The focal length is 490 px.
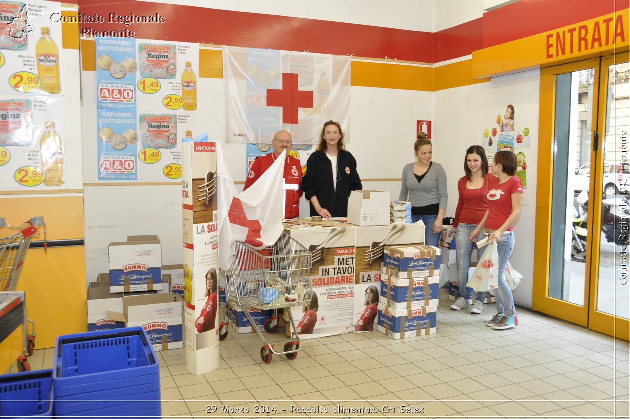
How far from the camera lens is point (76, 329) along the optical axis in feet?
11.8

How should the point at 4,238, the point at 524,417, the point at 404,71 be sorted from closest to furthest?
the point at 524,417
the point at 4,238
the point at 404,71

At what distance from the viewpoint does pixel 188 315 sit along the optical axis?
10.3 feet

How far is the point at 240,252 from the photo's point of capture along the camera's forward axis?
347 cm

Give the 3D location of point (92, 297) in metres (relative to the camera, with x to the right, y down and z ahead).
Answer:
(-1.66, 0.66, 3.65)

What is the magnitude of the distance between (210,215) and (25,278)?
1.47 meters

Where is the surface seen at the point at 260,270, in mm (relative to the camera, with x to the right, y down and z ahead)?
(-390, 434, 3510)

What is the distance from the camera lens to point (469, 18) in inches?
204

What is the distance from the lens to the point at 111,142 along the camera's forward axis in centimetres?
439

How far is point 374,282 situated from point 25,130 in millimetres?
2781

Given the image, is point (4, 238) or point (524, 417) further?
point (4, 238)

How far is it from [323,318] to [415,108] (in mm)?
3017

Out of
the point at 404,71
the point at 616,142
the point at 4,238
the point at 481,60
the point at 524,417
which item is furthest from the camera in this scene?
the point at 404,71

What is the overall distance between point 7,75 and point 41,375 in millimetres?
2492

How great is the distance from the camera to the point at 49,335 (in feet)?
11.6

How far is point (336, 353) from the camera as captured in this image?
3453 millimetres

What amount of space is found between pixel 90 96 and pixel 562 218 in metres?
4.27

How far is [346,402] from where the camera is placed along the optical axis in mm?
2719

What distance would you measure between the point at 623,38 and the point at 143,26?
153 inches

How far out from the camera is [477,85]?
5105 mm

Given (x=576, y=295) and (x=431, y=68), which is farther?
(x=431, y=68)

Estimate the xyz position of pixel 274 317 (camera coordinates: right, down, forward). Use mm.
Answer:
(-321, 847, 3863)

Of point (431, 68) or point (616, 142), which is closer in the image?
point (616, 142)
